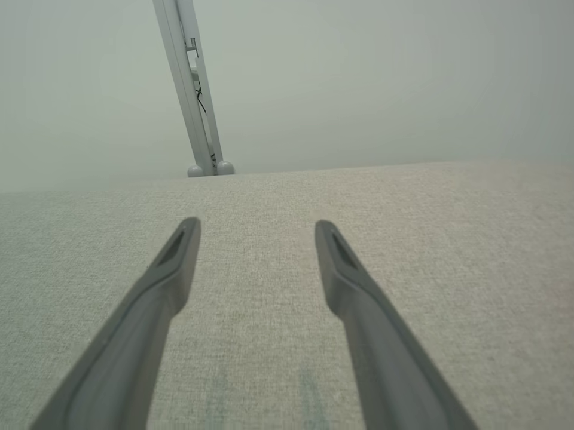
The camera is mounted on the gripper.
Query: Between the point at (473, 166) and the point at (513, 43), how far is it? Report lengths in cm. Digits only.
Result: 33.5
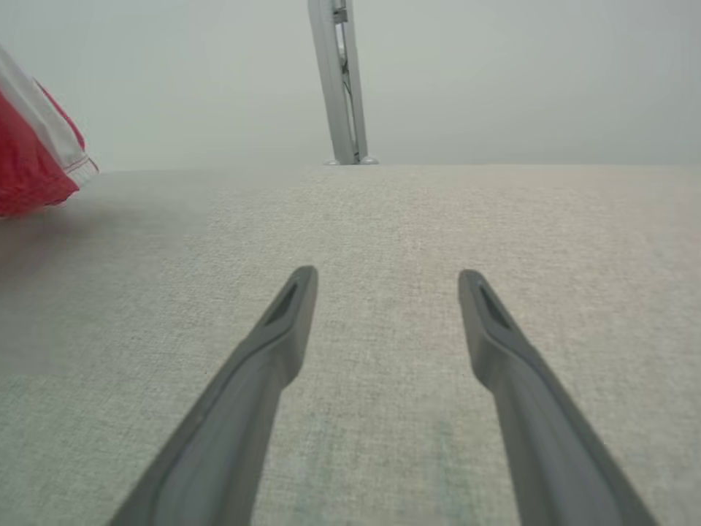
Query: Between the point at (391, 462) and the point at (426, 487), how far is it? Report lengths in cm. Digits only.
Result: 1.6
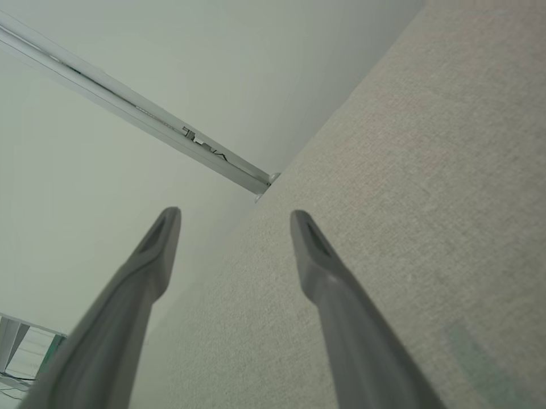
Query: Between the point at (545, 233) and the point at (479, 146), how far is it? Report lengths in cm. Digits only.
Result: 6.9
